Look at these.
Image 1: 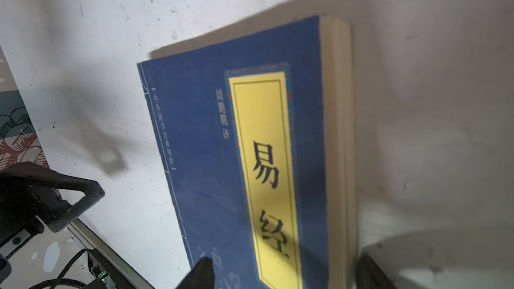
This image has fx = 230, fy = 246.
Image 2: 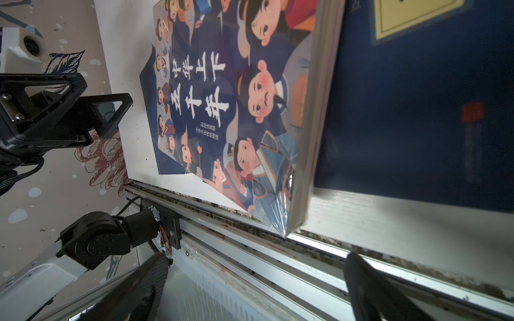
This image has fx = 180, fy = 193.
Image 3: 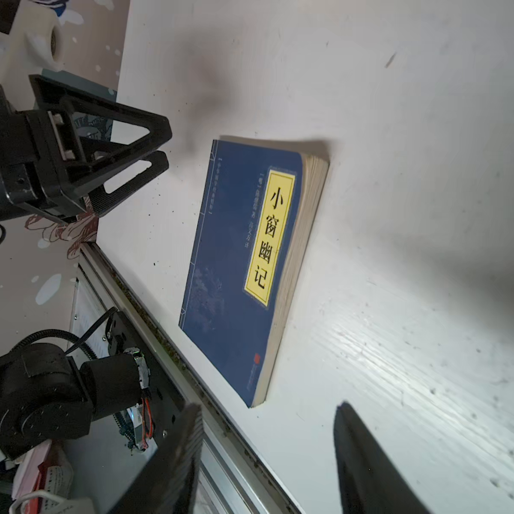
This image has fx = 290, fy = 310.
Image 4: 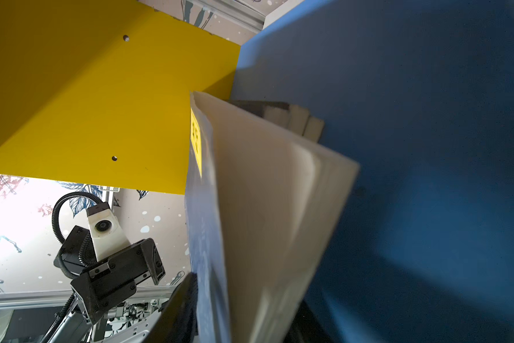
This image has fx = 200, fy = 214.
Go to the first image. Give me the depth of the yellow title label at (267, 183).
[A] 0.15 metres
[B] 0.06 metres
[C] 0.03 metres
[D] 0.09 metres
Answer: D
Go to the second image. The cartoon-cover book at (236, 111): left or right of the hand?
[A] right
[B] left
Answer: B
